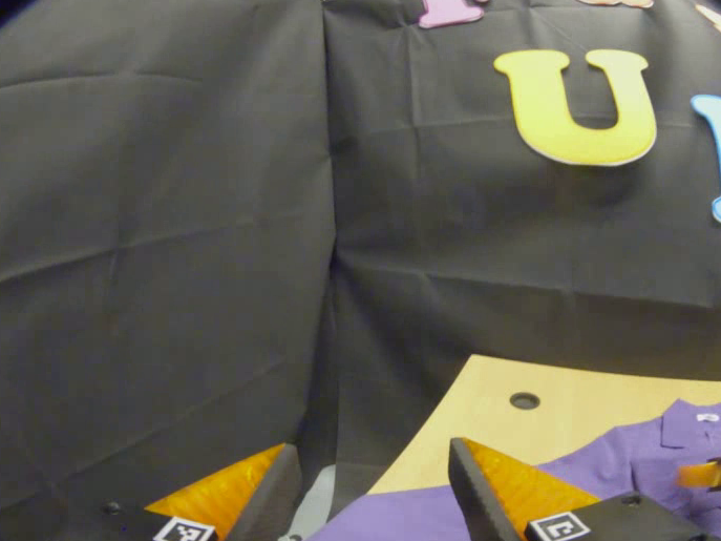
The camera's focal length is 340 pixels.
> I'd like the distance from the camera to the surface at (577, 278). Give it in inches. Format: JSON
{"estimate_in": 23.3}
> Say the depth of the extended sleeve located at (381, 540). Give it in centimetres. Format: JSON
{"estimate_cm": 25.4}
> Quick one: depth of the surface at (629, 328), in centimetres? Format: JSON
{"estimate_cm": 52.3}
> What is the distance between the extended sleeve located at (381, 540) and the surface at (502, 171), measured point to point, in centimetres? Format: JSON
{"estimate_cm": 77.0}
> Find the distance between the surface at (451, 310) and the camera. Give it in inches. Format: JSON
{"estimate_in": 30.4}
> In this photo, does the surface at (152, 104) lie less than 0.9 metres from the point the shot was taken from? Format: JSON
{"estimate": true}
